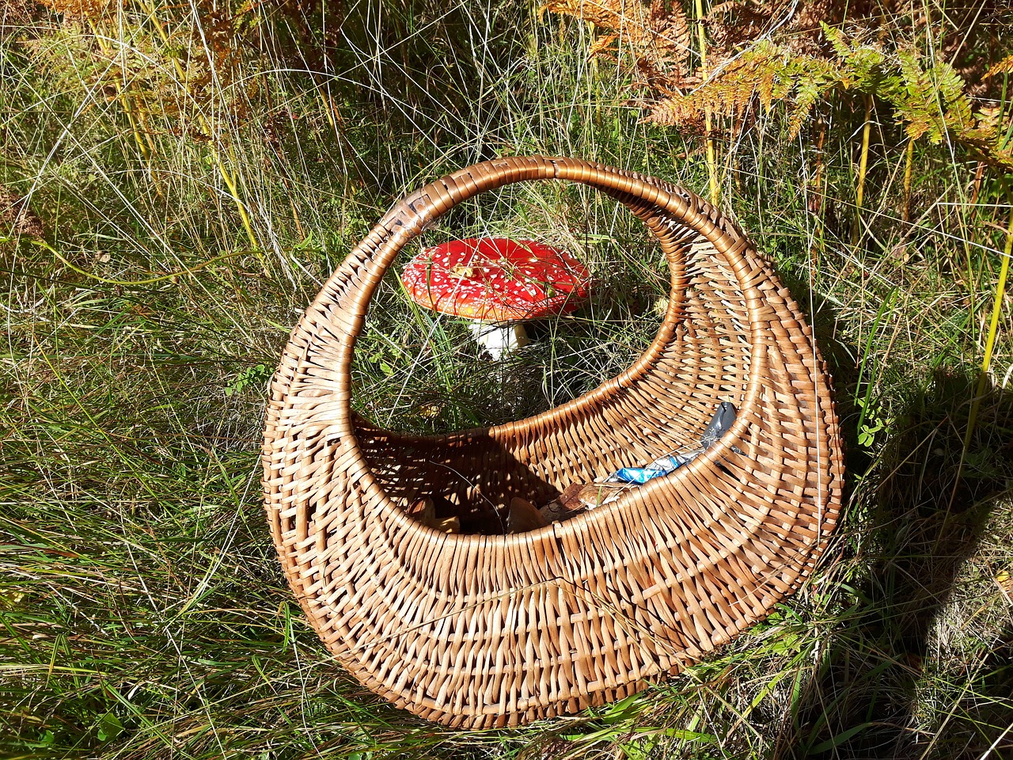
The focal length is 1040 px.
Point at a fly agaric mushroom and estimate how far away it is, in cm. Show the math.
Location: (496, 286)
Edge pixels: (401, 279), (586, 290)
Size in pixels = sqrt((586 - 401)**2 + (290 - 279)**2) = 185 px
True size ~ 16.4 cm
Distance = focal length * true size / size in pixels = 1040 * 16.4 / 185 = 92.2 cm
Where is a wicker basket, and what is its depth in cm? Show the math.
Location: (583, 563)
Edge pixels: (292, 587), (827, 380)
Size in pixels = sqrt((827 - 292)**2 + (587 - 380)**2) = 574 px
True size ~ 38.4 cm
Distance = focal length * true size / size in pixels = 1040 * 38.4 / 574 = 69.6 cm
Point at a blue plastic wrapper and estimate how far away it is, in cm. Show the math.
Location: (682, 458)
Edge pixels: (607, 482), (737, 412)
Size in pixels = sqrt((737 - 607)**2 + (482 - 412)**2) = 148 px
True size ~ 11.9 cm
Distance = focal length * true size / size in pixels = 1040 * 11.9 / 148 = 83.6 cm
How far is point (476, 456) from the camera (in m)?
0.883
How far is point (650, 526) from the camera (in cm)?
69.8
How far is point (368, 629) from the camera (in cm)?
69.1
